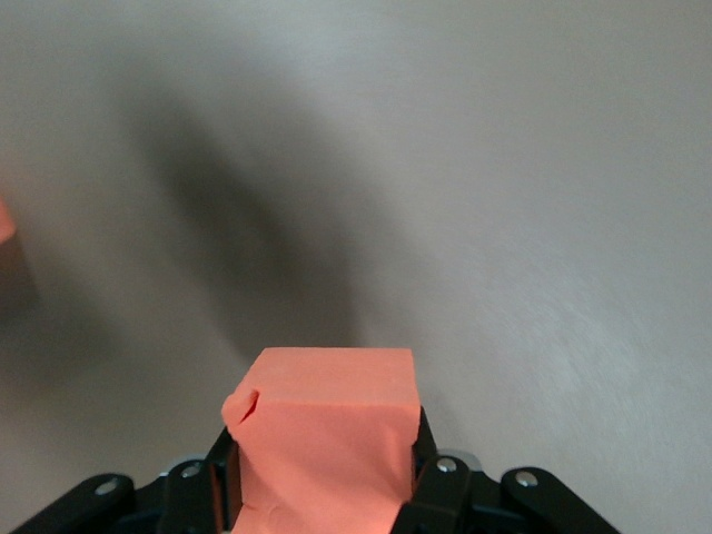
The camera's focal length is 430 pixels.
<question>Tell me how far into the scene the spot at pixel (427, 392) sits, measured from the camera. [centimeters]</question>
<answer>25.3 cm</answer>
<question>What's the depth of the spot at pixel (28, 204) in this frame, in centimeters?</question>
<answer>28.4 cm</answer>
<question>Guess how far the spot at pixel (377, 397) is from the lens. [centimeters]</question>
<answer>12.7 cm</answer>
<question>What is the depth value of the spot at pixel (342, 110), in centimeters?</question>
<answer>25.1 cm</answer>
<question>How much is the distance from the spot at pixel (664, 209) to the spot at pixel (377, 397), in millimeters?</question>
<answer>202 mm</answer>
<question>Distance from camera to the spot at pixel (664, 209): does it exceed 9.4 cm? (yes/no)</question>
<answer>yes</answer>
